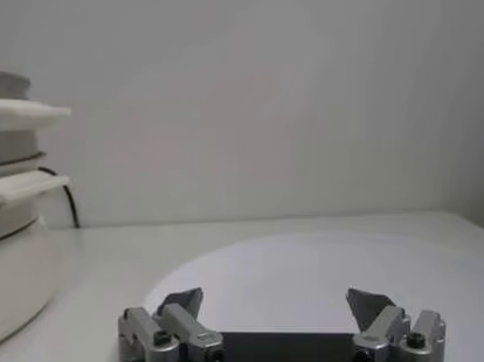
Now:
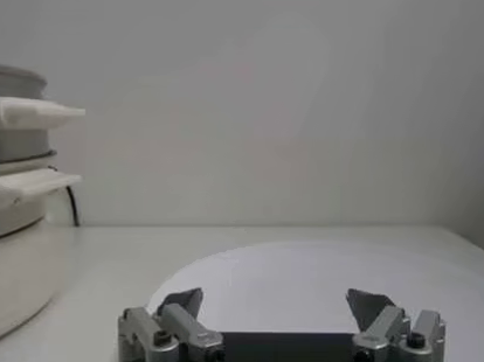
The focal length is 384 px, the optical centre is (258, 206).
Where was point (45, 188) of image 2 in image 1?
[31, 191]
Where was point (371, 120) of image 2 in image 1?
[372, 106]
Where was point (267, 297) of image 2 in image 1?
[267, 293]
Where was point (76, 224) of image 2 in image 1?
[76, 225]
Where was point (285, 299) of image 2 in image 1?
[287, 295]
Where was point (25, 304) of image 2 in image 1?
[19, 310]
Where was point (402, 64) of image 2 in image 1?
[403, 46]
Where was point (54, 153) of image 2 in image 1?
[43, 154]
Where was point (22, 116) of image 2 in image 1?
[1, 118]
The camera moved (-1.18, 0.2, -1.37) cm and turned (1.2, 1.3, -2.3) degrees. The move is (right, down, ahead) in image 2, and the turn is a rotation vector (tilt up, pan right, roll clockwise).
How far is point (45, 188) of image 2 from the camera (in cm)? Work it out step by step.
Match in image 1: (31, 191)
Lens distortion: small
Corrected for the turn = (31, 191) rotated by (-1.2, -1.3, 2.3) degrees = (20, 190)
Shift in x = 20 − 45 = -25 px
Pixels from centre = 20 − 258 = -238 px
Depth = (focal length × move right − pixels from centre × move ahead) / shift = (384 × (-1.18) − (-238) × (-1.37)) / (-25) = (-453.12 − 326.06) / (-25) = -779.18 / (-25) = 31.2 cm
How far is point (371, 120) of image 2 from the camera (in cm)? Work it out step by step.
Match in image 1: (372, 106)
Lens distortion: small
Corrected for the turn = (372, 106) rotated by (-1.2, -1.3, 2.3) degrees = (366, 120)
Shift in x = 366 − 371 = -5 px, too small to triangulate
Depth by eye ≈ 63.5 cm
